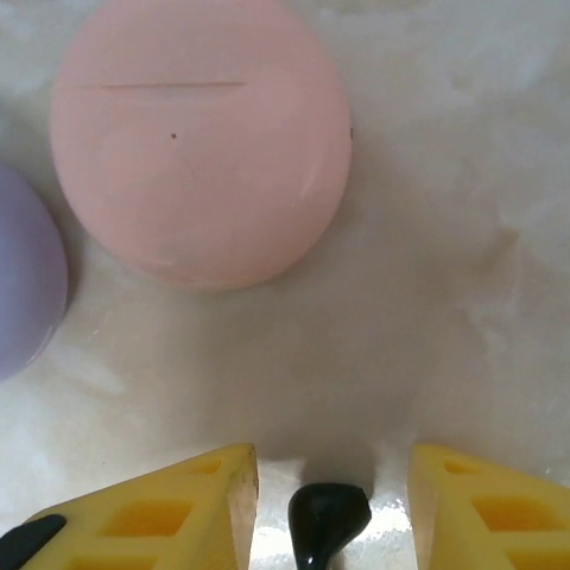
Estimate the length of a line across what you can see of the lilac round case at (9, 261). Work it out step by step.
Physical size ≈ 3.9 cm
Edges: (9, 168), (9, 375)
Apparent size = 375 − 168 = 207 px
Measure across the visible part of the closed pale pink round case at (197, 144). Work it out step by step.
Physical size ≈ 4.8 cm
Edges: (51, 144), (352, 144)
Apparent size = 352 − 51 = 301 px
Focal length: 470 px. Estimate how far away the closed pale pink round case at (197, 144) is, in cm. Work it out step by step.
Distance from the camera = focal length × physical size ÷ apparent size = 470 × 4.8 ÷ 301 = 7.5 cm
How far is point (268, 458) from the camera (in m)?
0.098
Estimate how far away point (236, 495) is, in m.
0.078
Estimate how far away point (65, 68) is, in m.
0.071
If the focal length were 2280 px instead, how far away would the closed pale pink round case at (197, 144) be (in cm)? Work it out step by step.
Distance from the camera = focal length × physical size ÷ apparent size = 2280 × 4.8 ÷ 301 = 36.4 cm
